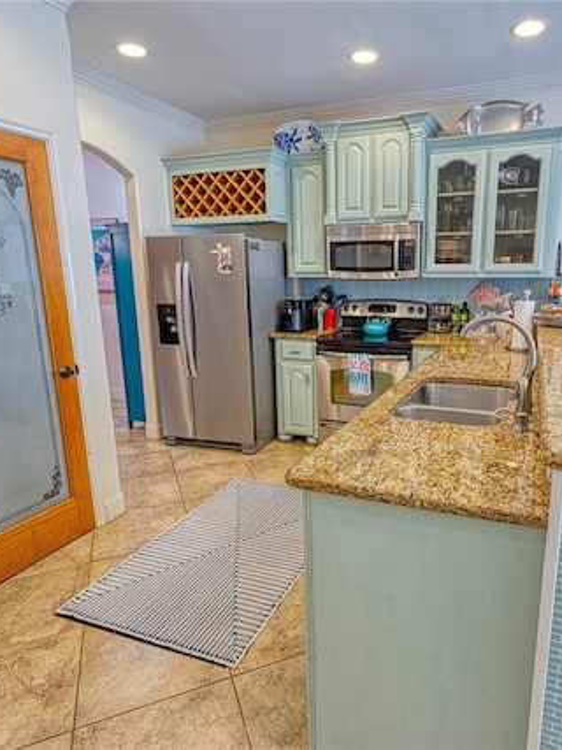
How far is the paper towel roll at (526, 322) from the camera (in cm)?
267.4
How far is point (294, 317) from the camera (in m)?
4.027
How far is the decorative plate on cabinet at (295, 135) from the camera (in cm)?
371.3
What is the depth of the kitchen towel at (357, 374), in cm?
361.7
